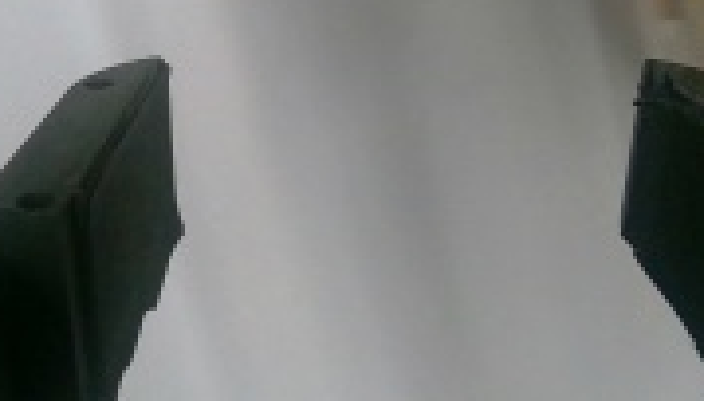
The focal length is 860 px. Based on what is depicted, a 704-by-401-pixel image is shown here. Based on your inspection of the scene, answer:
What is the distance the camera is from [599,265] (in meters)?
0.306

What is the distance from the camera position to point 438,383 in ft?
1.002

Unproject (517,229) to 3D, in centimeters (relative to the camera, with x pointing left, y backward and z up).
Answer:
(-5.6, -29.7, -0.9)

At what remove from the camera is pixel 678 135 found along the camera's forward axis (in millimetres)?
95

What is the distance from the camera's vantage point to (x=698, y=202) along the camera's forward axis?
0.301 ft

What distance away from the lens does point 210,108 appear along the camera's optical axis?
0.877ft

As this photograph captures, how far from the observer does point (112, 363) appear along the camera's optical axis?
0.277ft

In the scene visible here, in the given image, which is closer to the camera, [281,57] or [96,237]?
[96,237]

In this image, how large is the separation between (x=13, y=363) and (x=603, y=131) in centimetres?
25.0

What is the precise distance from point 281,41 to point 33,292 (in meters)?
0.201

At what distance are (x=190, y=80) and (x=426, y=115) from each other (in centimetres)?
7.7

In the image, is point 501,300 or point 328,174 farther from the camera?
point 501,300

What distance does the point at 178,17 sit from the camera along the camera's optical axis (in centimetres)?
25.9

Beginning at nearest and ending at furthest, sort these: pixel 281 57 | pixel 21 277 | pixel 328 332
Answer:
pixel 21 277 < pixel 281 57 < pixel 328 332

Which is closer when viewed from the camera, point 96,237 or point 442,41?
point 96,237

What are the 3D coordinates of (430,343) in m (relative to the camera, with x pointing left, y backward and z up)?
(-0.027, -0.301, -0.048)

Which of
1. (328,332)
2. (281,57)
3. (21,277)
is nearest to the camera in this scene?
(21,277)

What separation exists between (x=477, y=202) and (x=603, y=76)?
2.38 inches

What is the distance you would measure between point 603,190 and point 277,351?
0.124m

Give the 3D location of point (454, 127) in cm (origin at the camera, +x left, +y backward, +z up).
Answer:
(-3.4, -28.4, 2.5)

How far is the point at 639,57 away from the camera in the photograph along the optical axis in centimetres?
29.0

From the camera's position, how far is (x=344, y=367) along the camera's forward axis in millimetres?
297

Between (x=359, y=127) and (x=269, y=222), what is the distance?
4.2 centimetres
